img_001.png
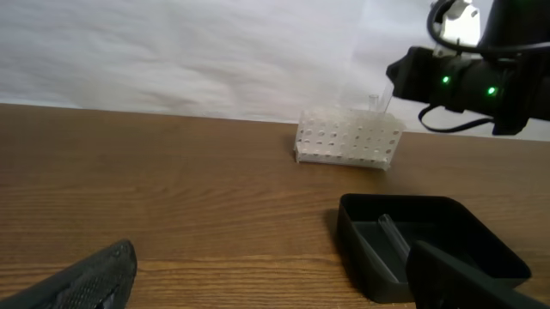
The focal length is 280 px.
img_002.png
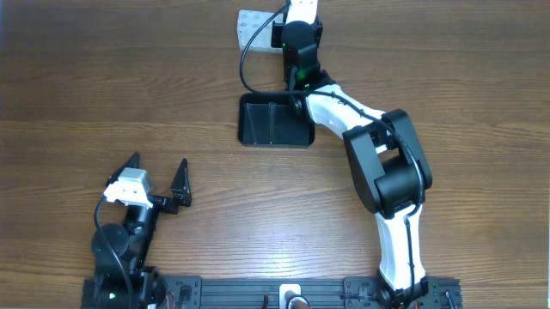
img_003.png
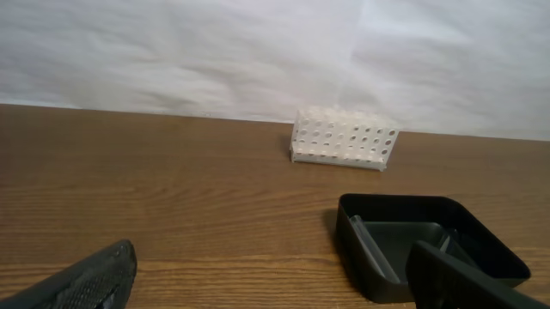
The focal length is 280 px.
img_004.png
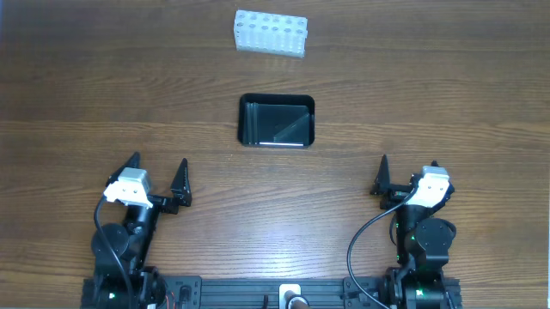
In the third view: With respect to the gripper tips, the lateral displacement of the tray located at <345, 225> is 7.9 centimeters to the right.
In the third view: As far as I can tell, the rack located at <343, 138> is 48.9 centimeters from the camera.
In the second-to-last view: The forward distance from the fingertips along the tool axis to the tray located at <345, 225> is 19.5 centimeters.
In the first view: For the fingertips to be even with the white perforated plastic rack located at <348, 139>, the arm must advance 38.8 centimeters.
